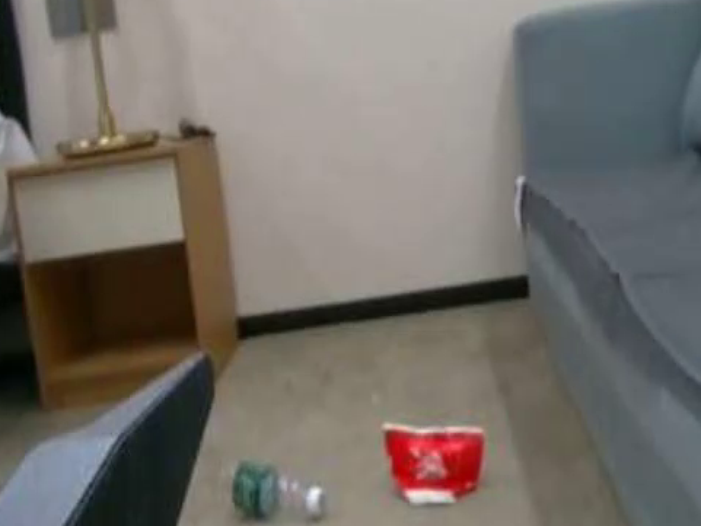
- If you measured the red-and-white packet with a tape, what would you get along its longest side in cm? No need to be exact.
- 15 centimeters
- How far into the scene is the red-and-white packet, counting from the camera in cm? No need to be exact.
- 114 centimeters
- How far is the small bottle at pixel (x=263, y=490) located from the red-and-white packet at pixel (x=437, y=461) in cm? No need to be exact.
- 28 centimeters
- What's the camera's distance to the small bottle at pixel (x=263, y=490) in cm? No need to be exact.
- 113 centimeters
